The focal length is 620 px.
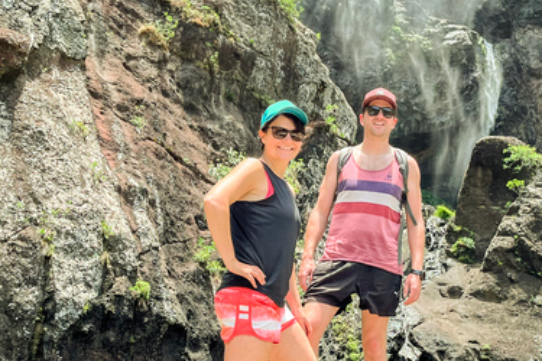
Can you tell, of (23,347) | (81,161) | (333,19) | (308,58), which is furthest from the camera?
(333,19)

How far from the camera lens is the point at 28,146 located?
7.26 metres

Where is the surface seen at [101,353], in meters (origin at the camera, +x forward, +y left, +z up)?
(6.98, 1.78, -1.86)

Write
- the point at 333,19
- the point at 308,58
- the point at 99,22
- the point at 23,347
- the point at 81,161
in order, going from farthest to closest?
the point at 333,19 → the point at 308,58 → the point at 99,22 → the point at 81,161 → the point at 23,347

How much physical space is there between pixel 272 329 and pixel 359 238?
113 cm

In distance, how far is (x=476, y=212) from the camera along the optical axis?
58.9ft

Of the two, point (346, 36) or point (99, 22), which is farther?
point (346, 36)

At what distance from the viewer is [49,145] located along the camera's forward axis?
745 centimetres

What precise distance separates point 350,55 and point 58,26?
66.0ft

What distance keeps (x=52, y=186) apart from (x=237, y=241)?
4386 mm

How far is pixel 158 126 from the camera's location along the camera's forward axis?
378 inches

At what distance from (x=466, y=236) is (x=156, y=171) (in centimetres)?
1165

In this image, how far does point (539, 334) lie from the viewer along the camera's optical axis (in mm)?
14162

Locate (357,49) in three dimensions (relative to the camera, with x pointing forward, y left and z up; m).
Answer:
(27.29, -3.87, 5.75)

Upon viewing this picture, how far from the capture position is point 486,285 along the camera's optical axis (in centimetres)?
1547

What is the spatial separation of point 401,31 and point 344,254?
24956 millimetres

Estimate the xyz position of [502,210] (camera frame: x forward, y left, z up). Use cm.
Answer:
(1758, -684, -87)

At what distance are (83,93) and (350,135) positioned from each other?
294 inches

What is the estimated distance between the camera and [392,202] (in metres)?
4.22

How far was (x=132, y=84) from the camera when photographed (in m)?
9.55

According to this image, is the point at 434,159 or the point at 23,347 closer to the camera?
the point at 23,347

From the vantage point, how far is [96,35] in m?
9.47

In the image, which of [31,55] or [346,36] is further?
[346,36]
